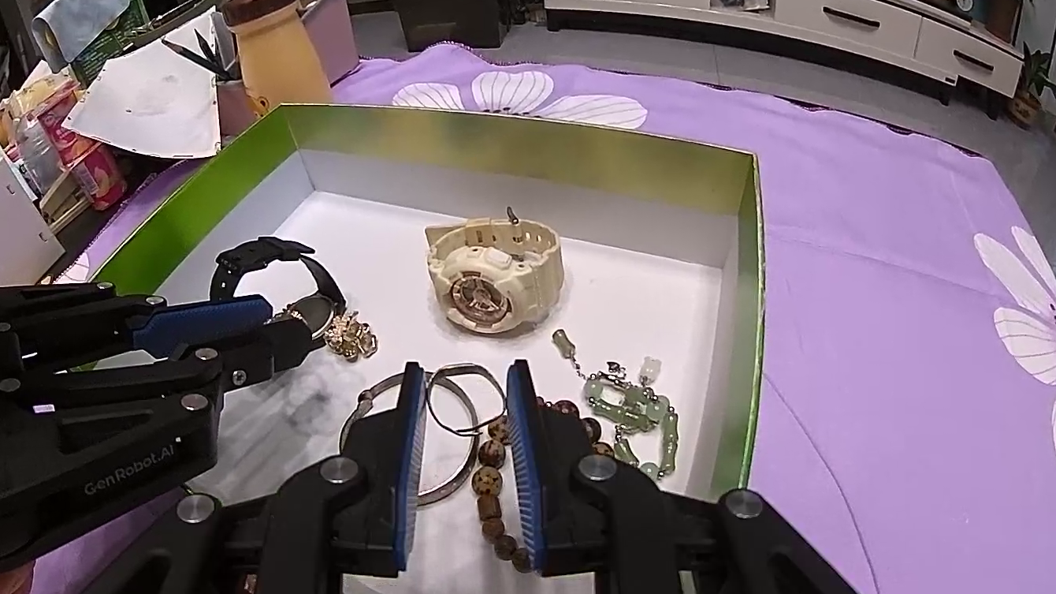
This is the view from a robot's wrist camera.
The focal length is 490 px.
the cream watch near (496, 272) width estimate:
5.8 cm.
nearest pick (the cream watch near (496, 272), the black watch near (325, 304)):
The cream watch.
